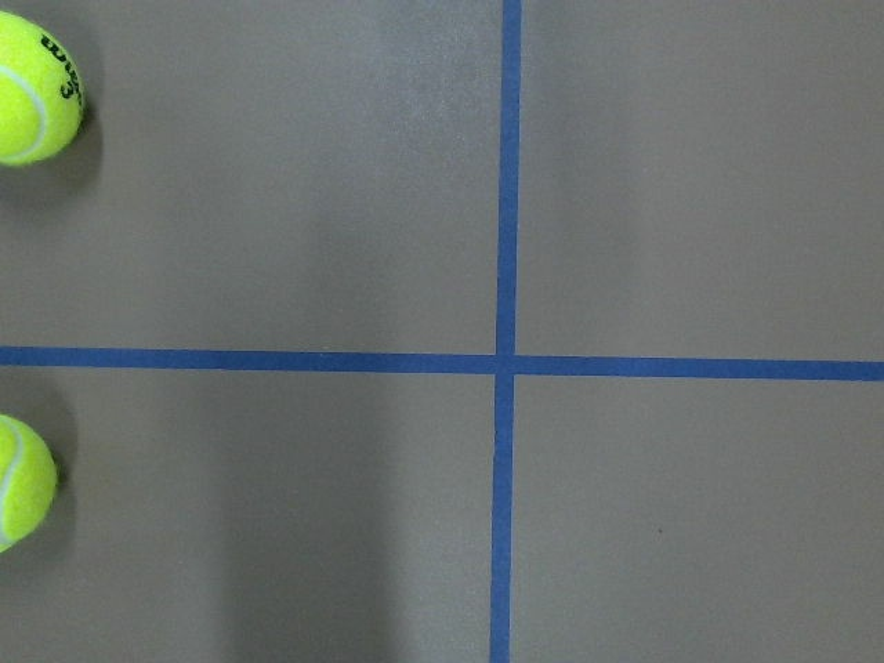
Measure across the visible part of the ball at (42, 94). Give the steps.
Real size ≈ 5.9 cm
Opposite edges: (42, 29), (42, 159)
Size in pixels = 159 - 29 = 130 px
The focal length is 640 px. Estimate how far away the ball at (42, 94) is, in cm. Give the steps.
Depth = focal length · real size / size in pixels = 640 · 5.9 / 130 = 29.0 cm
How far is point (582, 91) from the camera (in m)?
0.338
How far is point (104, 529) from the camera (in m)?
0.335
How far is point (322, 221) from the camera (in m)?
0.338
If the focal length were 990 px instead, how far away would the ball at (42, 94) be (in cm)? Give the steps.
Depth = focal length · real size / size in pixels = 990 · 5.9 / 130 = 44.9 cm
